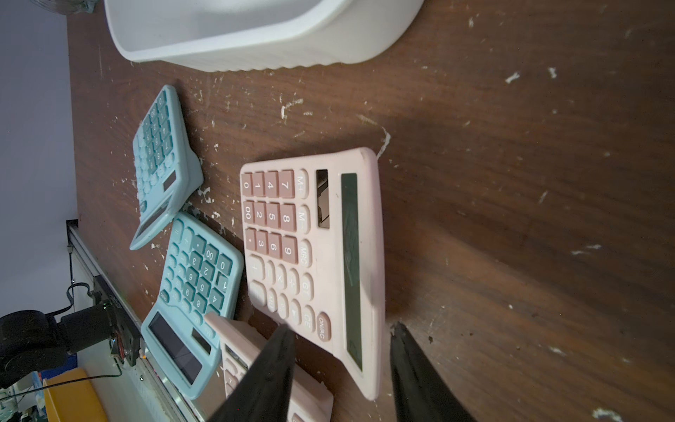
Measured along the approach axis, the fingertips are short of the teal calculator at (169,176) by 16.3 cm.
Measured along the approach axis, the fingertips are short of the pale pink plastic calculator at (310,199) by 7.1 cm.
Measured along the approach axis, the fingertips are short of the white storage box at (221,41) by 7.1 cm.
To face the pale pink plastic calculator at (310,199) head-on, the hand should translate 1.9 cm left and 2.5 cm up.
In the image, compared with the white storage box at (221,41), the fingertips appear lower.
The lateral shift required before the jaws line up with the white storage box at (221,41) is 5.8 cm left.
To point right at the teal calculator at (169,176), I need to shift 17.4 cm left and 0.5 cm up.
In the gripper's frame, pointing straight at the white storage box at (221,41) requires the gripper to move up.
